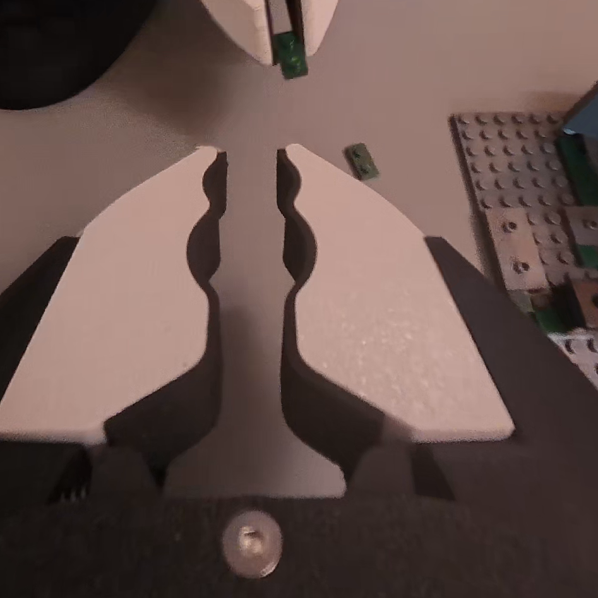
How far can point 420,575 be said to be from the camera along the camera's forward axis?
0.183ft

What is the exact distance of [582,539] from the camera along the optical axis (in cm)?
6.4

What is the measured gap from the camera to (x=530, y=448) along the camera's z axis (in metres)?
0.070

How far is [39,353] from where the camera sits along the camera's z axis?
7.3 cm

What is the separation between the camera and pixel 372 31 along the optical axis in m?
0.228

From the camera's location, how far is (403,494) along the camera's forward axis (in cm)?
6.4

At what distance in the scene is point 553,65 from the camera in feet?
0.768

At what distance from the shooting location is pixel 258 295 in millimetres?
190
